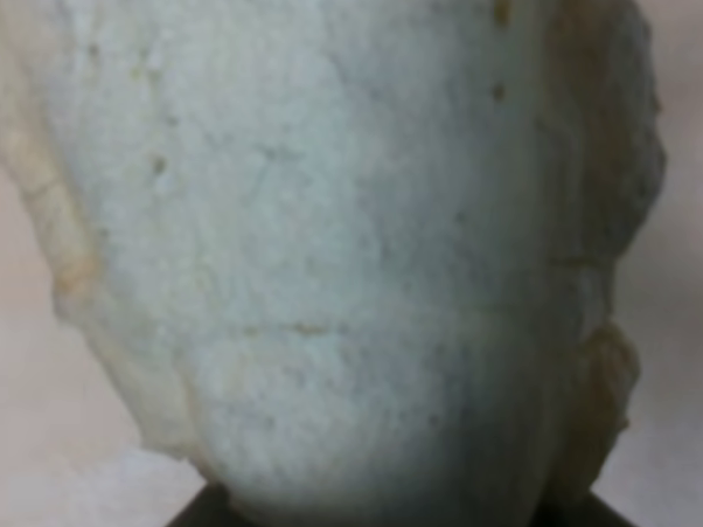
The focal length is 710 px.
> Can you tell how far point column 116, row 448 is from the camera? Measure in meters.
0.241 m, roughly.
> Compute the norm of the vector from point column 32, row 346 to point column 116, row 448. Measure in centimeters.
It's about 4.8 cm.
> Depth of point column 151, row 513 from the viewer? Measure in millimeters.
Somewhere near 254 mm.
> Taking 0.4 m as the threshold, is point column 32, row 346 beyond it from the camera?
no
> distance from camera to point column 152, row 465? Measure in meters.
The depth is 0.246 m.
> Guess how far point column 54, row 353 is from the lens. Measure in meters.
The camera is 0.220 m from point column 54, row 353.
